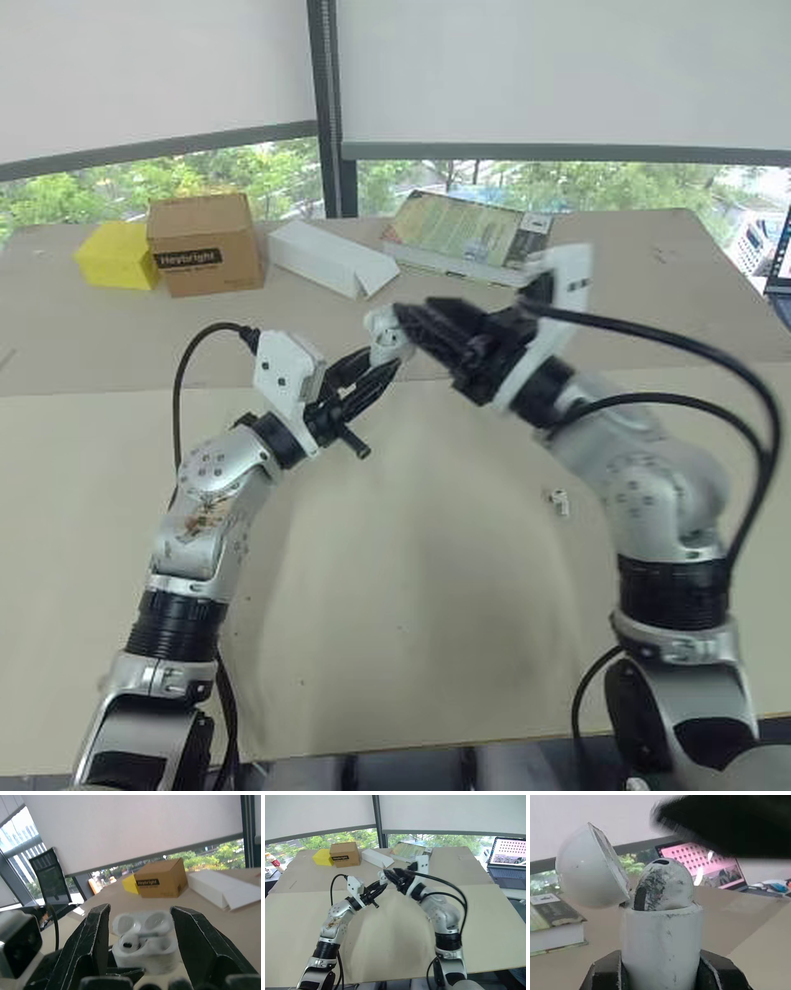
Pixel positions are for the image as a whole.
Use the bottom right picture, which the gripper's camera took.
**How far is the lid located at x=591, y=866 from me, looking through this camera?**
The scene depth at the lid located at x=591, y=866 is 81 mm.

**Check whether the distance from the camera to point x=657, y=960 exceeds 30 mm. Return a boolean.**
True

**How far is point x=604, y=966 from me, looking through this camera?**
From the lens, point x=604, y=966 is about 79 mm away.

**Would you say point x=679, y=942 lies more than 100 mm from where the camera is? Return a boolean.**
False

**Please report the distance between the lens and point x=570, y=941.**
Point x=570, y=941 is at a depth of 381 mm.

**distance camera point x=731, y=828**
Along the camera's viewing axis, point x=731, y=828 is 94 mm out.

